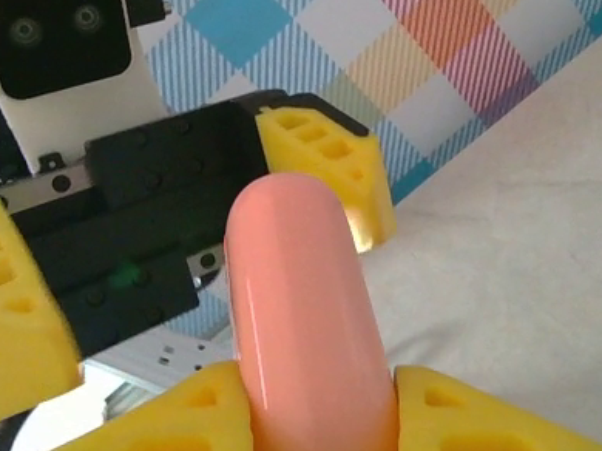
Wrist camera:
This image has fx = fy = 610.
[INFO] farther from viewpoint the surface at (108,389) vs the surface at (400,121): The surface at (108,389)
[INFO] true distance the surface at (405,444) to the surface at (108,389): 0.996 m
[INFO] direct distance the surface at (372,342)–the surface at (400,121): 0.703 m
